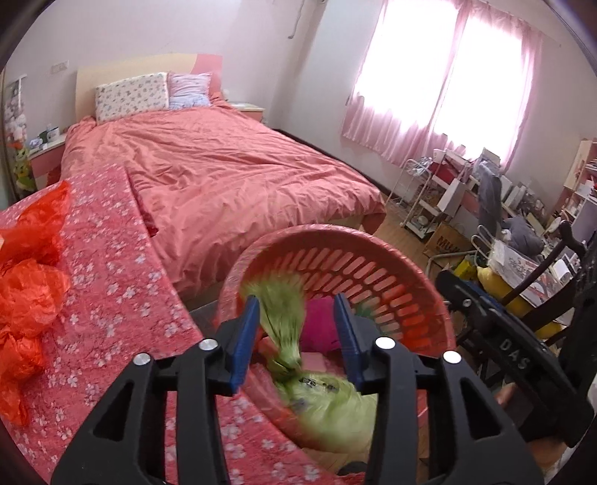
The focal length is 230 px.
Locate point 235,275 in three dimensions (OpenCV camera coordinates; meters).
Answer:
(-0.060, 0.031, 0.218)

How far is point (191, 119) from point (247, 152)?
0.758 metres

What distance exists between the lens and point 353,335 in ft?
0.270

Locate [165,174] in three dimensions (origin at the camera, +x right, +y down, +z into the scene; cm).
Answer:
(-51.6, -27.3, 76.5)

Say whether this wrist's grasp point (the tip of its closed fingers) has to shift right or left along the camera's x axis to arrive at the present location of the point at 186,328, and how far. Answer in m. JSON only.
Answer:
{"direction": "left", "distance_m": 0.086}

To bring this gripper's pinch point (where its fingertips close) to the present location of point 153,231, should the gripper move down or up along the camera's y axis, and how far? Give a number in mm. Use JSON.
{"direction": "up", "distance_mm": 63}

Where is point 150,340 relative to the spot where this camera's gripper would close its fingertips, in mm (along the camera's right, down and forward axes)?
(-111, 38, 7)

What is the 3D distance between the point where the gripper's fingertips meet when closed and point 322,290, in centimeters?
25.8

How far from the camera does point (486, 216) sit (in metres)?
0.893

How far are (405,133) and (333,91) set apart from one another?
1031 mm

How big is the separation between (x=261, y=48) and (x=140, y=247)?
2853 millimetres

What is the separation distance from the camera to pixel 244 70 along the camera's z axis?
2020 mm

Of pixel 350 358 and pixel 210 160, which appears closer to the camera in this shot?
pixel 350 358

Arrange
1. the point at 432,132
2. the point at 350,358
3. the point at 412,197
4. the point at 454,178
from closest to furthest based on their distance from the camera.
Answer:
1. the point at 350,358
2. the point at 454,178
3. the point at 432,132
4. the point at 412,197

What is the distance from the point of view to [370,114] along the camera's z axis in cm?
205.5

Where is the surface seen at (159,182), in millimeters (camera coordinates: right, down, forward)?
(-509, -227, 717)

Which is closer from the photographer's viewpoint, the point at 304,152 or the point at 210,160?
the point at 210,160

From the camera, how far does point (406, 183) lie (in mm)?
2067

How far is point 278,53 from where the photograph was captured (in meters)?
2.107

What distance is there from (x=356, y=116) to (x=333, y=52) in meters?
0.945

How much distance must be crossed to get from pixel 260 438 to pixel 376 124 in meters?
2.521

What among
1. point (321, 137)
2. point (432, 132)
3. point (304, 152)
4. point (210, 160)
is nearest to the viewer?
point (210, 160)

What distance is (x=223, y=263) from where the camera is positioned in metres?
0.581

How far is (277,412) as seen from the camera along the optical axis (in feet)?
0.439

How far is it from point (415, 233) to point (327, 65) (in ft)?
7.194

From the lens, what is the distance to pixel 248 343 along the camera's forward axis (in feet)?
0.278

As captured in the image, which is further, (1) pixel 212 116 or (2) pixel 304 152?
(1) pixel 212 116
